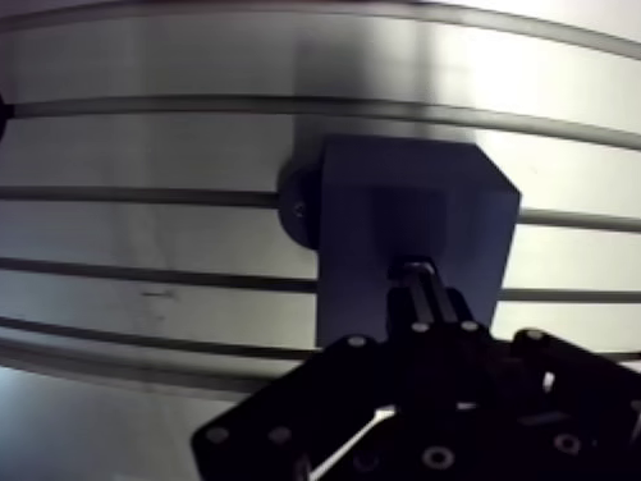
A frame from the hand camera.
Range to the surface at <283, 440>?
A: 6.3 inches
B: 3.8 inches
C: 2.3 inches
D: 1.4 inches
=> B
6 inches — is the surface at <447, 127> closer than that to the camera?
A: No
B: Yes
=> A
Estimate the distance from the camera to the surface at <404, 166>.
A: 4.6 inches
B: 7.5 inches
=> B
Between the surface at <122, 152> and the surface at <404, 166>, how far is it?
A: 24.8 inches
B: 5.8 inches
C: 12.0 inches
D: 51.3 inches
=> B
